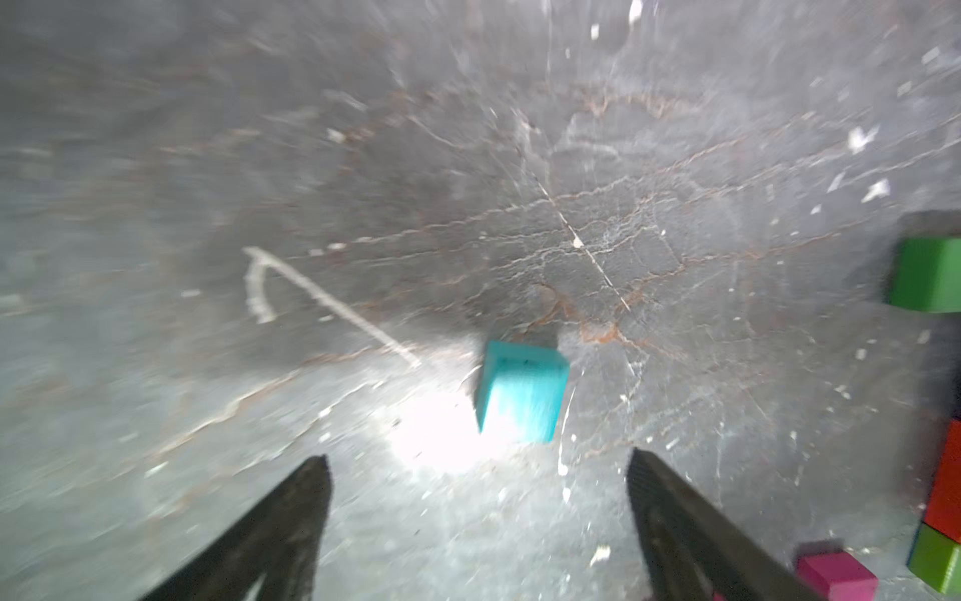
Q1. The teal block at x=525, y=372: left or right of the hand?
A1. The side of the gripper that the teal block at x=525, y=372 is on is the right.

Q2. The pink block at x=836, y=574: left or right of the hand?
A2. The side of the gripper that the pink block at x=836, y=574 is on is the right.

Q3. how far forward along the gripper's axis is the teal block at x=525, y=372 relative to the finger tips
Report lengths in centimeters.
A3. Counting only the direction the gripper points, the teal block at x=525, y=372 is ahead of the jaw tips by 3.4 centimeters.

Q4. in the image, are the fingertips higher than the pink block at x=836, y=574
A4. Yes.

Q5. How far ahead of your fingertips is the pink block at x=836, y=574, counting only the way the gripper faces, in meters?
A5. The remaining forward travel before the fingers are even with the pink block at x=836, y=574 is 0.030 meters.

